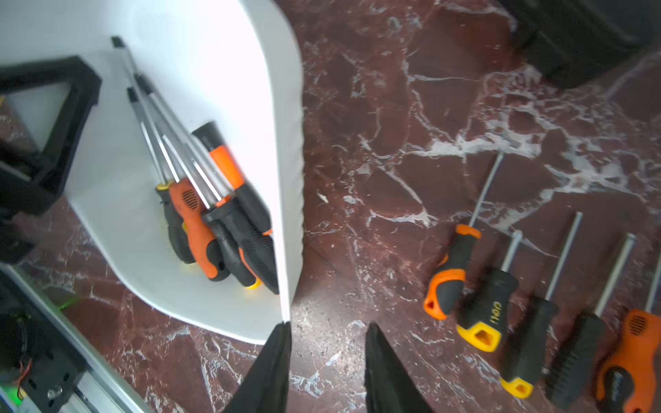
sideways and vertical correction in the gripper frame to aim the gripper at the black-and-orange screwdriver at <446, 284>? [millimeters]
You'd move 102 millimeters right and 58 millimeters down.
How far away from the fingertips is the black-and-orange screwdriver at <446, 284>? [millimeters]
My estimate: 146 millimeters.
